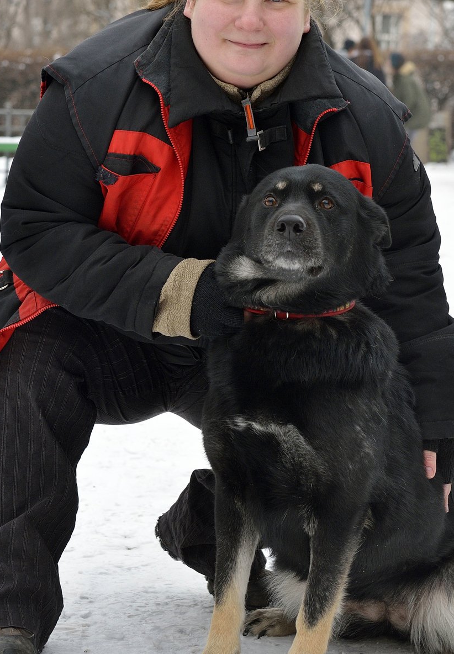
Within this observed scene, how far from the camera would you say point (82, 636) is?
7.68 feet

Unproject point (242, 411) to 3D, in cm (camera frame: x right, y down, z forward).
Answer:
(3, 18, 209)

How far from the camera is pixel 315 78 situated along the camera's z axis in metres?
2.38

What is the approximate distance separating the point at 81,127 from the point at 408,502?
118 cm

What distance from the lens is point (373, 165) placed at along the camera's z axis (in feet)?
8.16

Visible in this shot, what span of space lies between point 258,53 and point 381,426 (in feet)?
3.14

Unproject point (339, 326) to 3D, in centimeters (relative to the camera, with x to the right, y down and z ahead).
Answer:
(26, 0, 221)

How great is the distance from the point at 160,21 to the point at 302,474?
4.25 feet

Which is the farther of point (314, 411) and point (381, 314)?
point (381, 314)

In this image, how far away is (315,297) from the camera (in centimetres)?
224

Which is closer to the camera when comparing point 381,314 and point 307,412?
point 307,412

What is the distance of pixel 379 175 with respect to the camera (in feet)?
8.20

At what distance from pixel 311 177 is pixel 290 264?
8.4 inches

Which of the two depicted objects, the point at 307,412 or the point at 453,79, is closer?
the point at 307,412

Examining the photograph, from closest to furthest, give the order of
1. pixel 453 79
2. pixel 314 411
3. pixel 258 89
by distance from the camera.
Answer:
pixel 314 411, pixel 258 89, pixel 453 79

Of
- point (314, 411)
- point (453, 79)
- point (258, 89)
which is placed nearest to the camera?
point (314, 411)

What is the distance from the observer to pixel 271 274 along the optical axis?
2.25 m

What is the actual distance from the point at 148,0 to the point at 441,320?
50.5 inches

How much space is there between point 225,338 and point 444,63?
1801 centimetres

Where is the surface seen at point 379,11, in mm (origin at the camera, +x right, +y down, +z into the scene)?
(4237, -8740, 26417)

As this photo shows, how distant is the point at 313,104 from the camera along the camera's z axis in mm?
2401

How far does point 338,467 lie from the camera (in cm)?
204

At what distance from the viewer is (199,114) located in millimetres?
2305
